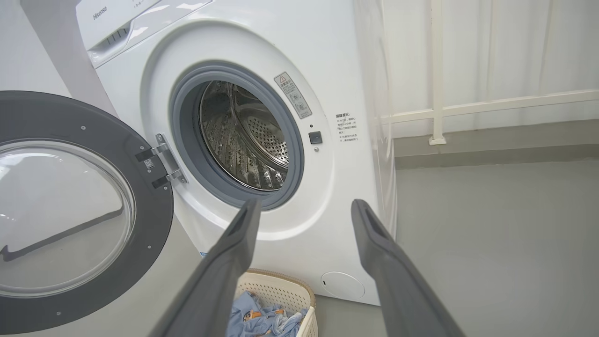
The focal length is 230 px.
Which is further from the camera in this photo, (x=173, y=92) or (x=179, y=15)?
(x=173, y=92)

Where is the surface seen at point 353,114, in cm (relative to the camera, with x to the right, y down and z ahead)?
(8.5, -10.9, 35.4)

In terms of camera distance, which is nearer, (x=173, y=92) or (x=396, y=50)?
(x=173, y=92)

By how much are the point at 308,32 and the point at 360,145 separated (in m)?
0.181

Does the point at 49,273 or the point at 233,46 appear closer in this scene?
the point at 233,46

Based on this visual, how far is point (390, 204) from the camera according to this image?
2.043ft

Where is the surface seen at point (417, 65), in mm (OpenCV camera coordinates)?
(584, -589, 1114)

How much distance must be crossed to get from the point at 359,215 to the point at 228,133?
0.813 m

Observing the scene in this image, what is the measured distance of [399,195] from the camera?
3.270ft

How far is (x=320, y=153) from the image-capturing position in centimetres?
43.0

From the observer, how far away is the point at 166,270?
965mm

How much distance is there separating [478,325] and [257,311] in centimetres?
51.4

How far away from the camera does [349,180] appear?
0.414m

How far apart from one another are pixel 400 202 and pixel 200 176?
76.9 centimetres

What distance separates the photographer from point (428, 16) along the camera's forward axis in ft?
3.302

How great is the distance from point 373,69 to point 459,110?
3.129 ft

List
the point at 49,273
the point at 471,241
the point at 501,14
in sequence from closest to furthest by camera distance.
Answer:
1. the point at 49,273
2. the point at 471,241
3. the point at 501,14

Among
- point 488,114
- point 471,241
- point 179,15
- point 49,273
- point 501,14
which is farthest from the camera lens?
point 488,114

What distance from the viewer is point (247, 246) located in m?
0.084

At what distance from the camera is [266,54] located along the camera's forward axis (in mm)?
375

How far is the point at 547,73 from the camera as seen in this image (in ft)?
2.927

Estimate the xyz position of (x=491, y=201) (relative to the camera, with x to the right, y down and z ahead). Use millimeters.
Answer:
(699, 60, 811)

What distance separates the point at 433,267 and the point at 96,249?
0.848 m
